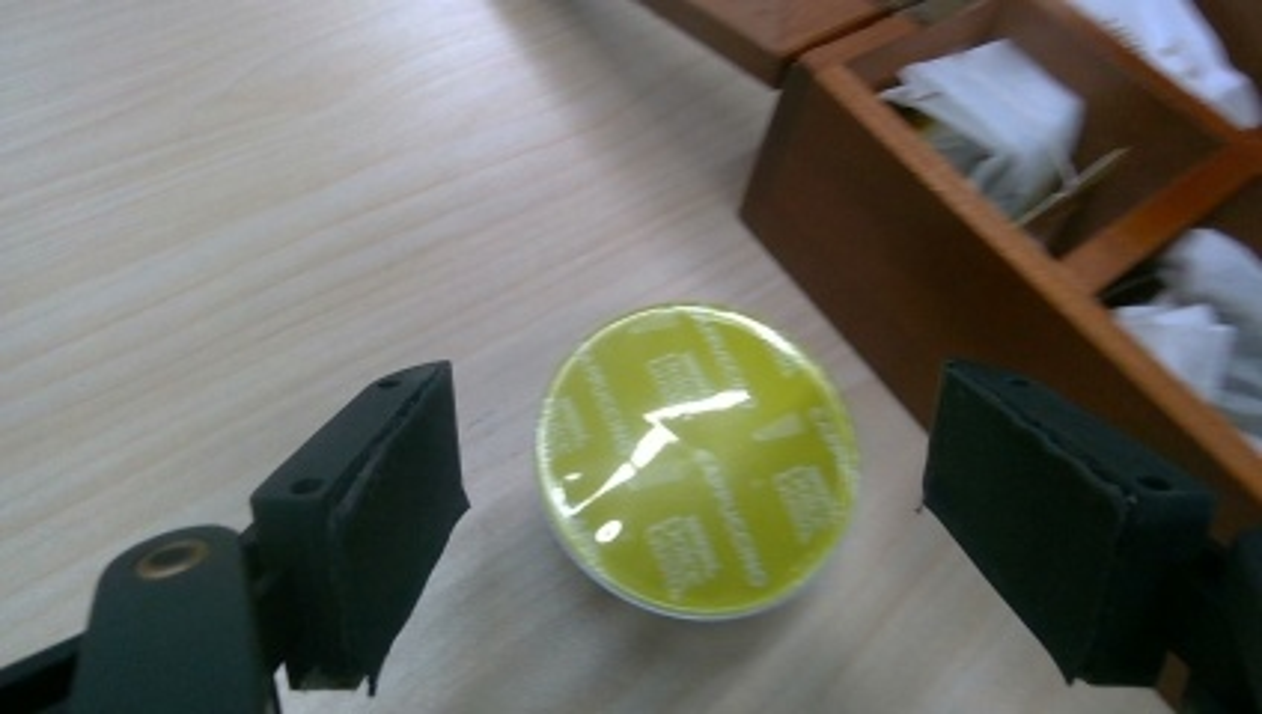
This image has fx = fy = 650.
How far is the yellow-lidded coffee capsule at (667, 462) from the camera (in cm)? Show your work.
Actual size ≈ 4.7 cm
Edges: (540, 462), (855, 462)
Size in the image = 855 - 540 = 315 px
Depth = focal length * actual size / size in the image = 650 * 4.7 / 315 = 9.7 cm
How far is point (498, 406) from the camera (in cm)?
14.2
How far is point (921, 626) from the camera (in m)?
0.130
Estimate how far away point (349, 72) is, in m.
0.181
